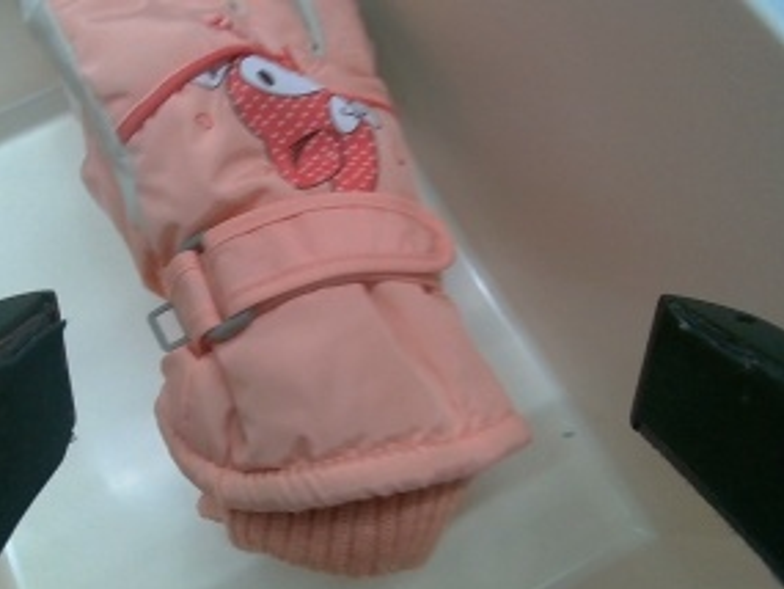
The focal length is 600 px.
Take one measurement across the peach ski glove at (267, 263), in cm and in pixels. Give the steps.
Real size ≈ 6.9 cm
Opposite edges: (168, 303), (422, 203)
Size in pixels = √((422 − 168)² + (303 − 203)²) = 273 px
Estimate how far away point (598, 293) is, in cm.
17.3
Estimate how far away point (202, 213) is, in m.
0.140
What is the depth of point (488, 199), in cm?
21.0
